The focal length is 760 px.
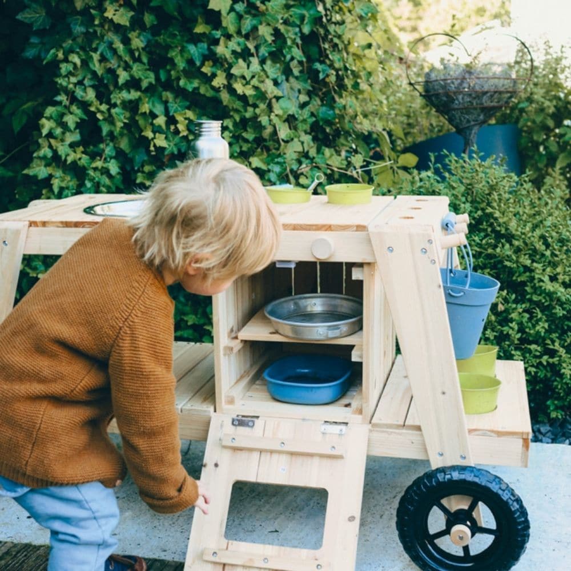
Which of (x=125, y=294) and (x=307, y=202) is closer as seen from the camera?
(x=125, y=294)

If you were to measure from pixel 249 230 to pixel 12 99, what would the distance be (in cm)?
241

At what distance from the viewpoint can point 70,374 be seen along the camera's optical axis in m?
1.60

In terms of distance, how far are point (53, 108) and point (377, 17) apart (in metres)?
1.64

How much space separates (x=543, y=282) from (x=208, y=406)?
1.54 meters

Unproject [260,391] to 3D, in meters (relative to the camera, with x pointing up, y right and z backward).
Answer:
(-0.33, -0.08, -2.38)

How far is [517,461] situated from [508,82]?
8.71ft

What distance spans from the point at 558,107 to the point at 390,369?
8.19 ft

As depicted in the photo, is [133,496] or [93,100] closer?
[133,496]

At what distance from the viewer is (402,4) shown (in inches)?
408

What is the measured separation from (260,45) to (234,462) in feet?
6.47

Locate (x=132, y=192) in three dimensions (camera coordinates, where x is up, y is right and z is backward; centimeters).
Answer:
(43, -71, -349)

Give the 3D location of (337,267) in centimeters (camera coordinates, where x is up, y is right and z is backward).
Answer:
(7, 20, -288)

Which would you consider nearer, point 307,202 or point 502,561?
point 502,561

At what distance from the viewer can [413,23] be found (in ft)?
32.9

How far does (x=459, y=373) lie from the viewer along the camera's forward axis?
7.96 feet

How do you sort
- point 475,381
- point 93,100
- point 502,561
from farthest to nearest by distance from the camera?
point 93,100 → point 475,381 → point 502,561

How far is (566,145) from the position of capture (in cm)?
432

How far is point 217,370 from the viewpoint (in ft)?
7.31

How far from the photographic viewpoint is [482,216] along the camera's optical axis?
3268 millimetres

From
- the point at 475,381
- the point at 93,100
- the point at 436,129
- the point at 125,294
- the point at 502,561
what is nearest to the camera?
the point at 125,294

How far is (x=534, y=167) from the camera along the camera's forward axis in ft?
14.5

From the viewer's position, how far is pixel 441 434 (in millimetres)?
2047
